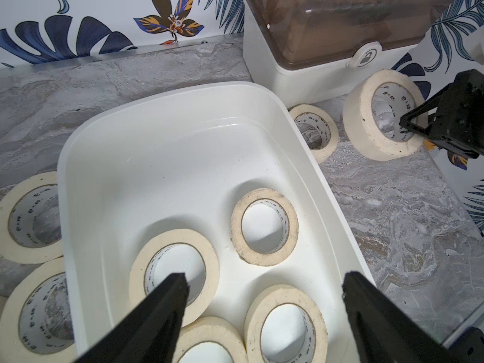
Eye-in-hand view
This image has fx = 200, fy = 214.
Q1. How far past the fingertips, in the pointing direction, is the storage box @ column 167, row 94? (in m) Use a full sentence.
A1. Measured along the approach axis, the fingertips are short of the storage box @ column 167, row 94 by 0.26 metres.

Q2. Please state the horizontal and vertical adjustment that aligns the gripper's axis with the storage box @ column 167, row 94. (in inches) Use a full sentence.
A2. The alignment correction needed for the storage box @ column 167, row 94 in the gripper's frame is 6 inches left and 2 inches up.

